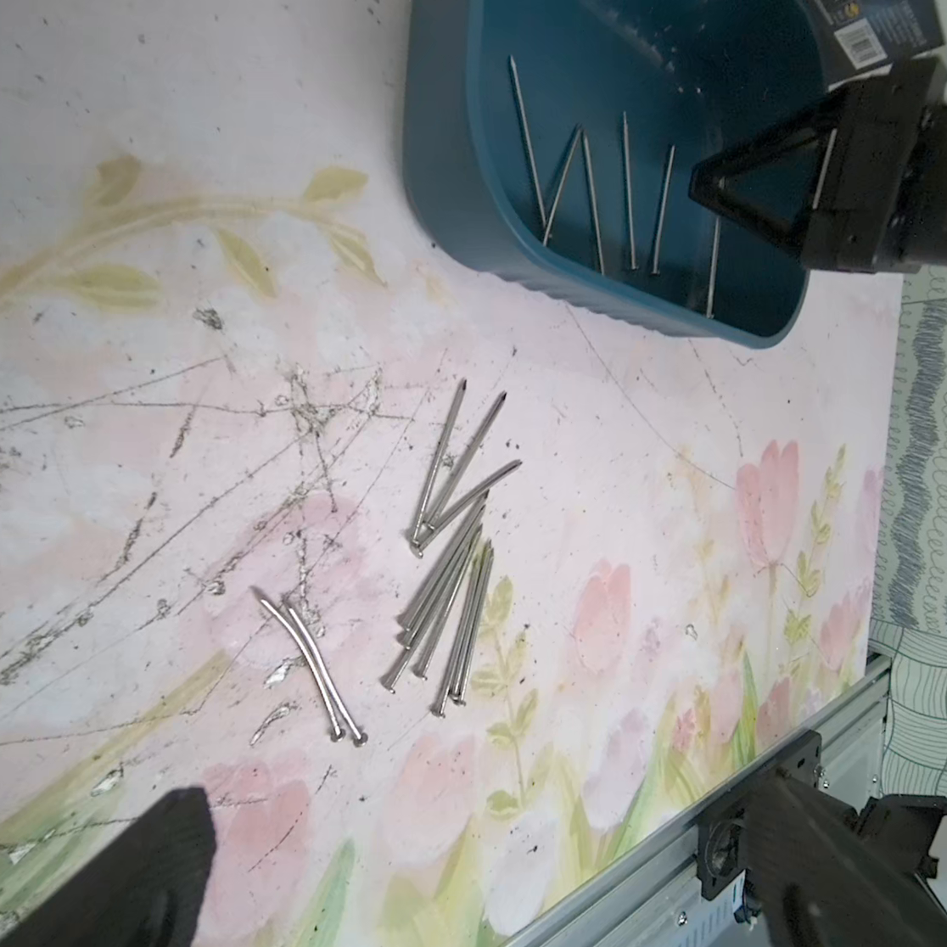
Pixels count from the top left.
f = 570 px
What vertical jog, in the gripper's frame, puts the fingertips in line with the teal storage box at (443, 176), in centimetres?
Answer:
Up 9.1cm.
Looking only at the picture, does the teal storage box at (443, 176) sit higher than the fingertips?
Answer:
Yes.
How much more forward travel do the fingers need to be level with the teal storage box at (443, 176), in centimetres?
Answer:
16.9cm.
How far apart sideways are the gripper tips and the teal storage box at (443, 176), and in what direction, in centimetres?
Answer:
Left 1.3cm.
